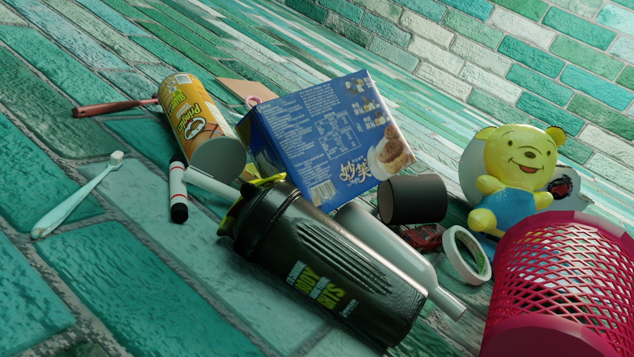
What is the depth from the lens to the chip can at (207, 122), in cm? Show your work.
Edge pixels: (165, 78), (232, 181)
Physical size across the line of sight ≈ 17.7 cm
Size in the image = √((232 − 165)² + (181 − 78)²) = 123 px
Focal length ≈ 450 px
Distance = focal length × physical size ÷ size in the image = 450 × 17.7 ÷ 123 = 64.8 cm
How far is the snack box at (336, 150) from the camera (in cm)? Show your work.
Edge pixels: (261, 177), (387, 106)
Physical size across the line of sight ≈ 19.4 cm
Size in the image = √((387 − 261)² + (177 − 106)²) = 145 px
Distance = focal length × physical size ÷ size in the image = 450 × 19.4 ÷ 145 = 60.2 cm
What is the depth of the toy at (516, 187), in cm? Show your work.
Edge pixels: (501, 125), (501, 237)
Physical size across the line of sight ≈ 19.2 cm
Size in the image = 237 − 125 = 112 px
Distance = focal length × physical size ÷ size in the image = 450 × 19.2 ÷ 112 = 77.1 cm
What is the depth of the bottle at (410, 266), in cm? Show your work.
Edge pixels: (341, 206), (464, 310)
Physical size across the line of sight ≈ 20.5 cm
Size in the image = √((464 − 341)² + (310 − 206)²) = 161 px
Distance = focal length × physical size ÷ size in the image = 450 × 20.5 ÷ 161 = 57.3 cm
